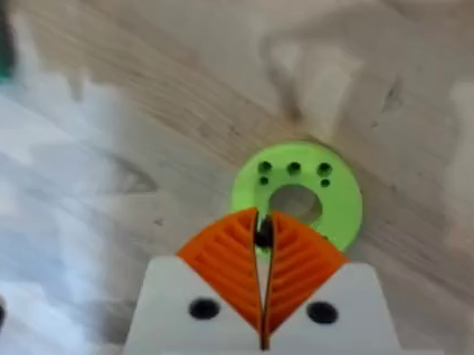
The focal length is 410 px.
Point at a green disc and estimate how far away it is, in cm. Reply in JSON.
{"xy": [296, 162], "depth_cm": 27.0}
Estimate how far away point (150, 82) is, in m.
0.284
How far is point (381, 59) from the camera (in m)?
0.250
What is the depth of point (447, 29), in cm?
23.7
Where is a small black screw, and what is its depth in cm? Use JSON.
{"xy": [321, 312], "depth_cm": 11.3}
